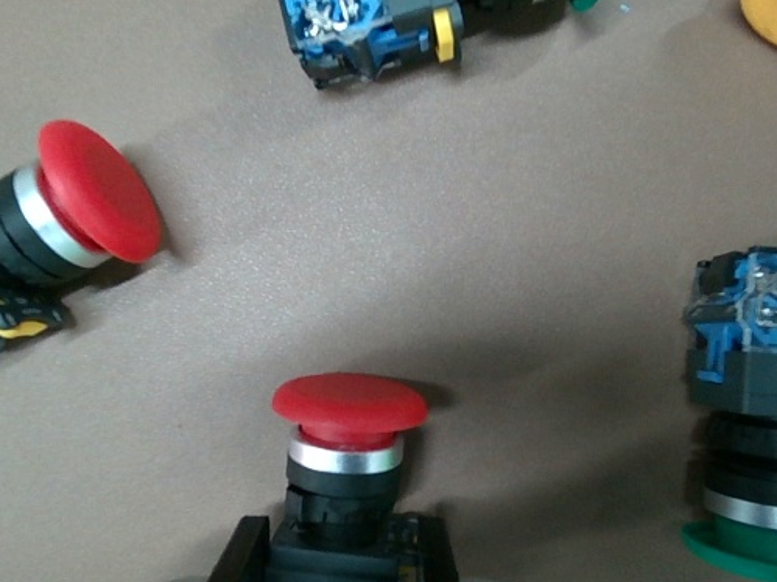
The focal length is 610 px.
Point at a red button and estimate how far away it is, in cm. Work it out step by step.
Position in the image: (344, 411)
Edges: (276, 412), (427, 412)
Apparent span = 427 - 276 = 151 px
Actual span ~ 3.7 cm
Distance from the camera = focal length * actual span / apparent span = 610 * 3.7 / 151 = 14.9 cm
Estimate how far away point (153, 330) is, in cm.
17.2
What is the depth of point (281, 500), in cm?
17.3
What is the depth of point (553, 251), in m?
0.167
